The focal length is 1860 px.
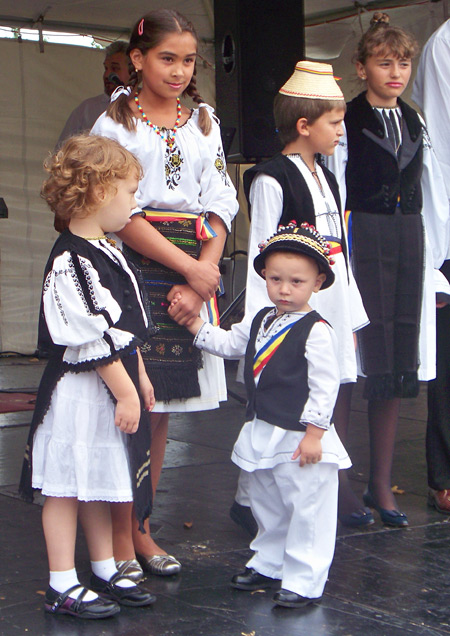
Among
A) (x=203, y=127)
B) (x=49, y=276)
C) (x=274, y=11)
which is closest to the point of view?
(x=49, y=276)

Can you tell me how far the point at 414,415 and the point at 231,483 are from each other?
12.4 ft

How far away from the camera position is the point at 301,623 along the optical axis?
4.83m

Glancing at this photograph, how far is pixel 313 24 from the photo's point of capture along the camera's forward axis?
14.8 metres

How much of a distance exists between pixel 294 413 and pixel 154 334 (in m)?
0.50

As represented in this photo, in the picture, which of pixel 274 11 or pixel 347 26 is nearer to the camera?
pixel 274 11

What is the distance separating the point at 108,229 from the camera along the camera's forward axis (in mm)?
5059

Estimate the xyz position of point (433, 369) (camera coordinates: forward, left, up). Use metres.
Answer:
(6.81, -0.76, -0.19)

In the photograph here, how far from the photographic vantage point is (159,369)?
18.3 feet

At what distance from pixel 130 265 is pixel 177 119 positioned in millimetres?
693

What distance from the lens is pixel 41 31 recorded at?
1466cm

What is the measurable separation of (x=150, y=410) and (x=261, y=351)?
1.16 feet

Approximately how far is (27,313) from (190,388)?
33.7 ft

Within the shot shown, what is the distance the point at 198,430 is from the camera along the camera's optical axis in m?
10.5

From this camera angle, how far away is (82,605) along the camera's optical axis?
15.7ft

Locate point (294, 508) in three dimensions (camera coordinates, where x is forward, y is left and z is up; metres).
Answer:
(5.12, -0.19, -0.52)

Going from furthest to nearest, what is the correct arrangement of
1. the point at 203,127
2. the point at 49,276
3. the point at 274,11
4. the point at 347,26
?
the point at 347,26
the point at 274,11
the point at 203,127
the point at 49,276

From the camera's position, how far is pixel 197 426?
1070 cm

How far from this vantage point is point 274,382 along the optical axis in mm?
5152

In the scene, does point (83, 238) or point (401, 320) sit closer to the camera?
point (83, 238)

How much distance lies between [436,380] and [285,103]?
5.21 ft

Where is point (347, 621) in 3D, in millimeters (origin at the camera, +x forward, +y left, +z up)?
(4887, -322, -797)

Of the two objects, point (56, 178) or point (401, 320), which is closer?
point (56, 178)
